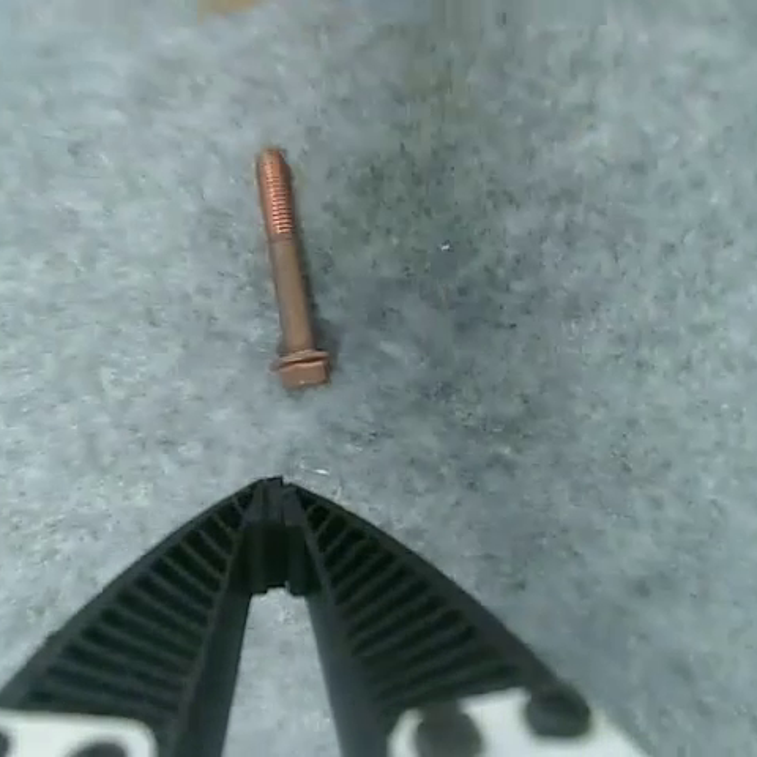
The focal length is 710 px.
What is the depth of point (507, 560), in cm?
22.0
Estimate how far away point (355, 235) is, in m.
0.226
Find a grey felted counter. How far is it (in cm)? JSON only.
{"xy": [614, 235], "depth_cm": 22.0}
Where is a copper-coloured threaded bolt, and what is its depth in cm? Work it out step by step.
Position in the image: (290, 267)
Edge pixels: (280, 149), (304, 387)
Apparent size = √((304 - 280)² + (387 - 149)²) = 239 px
True size ≈ 7.7 cm
Distance from the camera = focal length · true size / apparent size = 710 · 7.7 / 239 = 22.9 cm
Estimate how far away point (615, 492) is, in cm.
21.8
